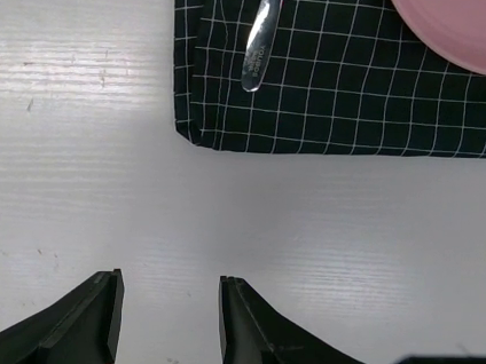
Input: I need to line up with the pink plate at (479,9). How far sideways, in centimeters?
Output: Right by 18.0 centimeters.
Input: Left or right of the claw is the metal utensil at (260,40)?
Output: Right.
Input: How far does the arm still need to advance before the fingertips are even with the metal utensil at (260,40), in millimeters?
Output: 180 millimeters.
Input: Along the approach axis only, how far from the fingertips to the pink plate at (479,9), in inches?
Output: 7.6 inches.
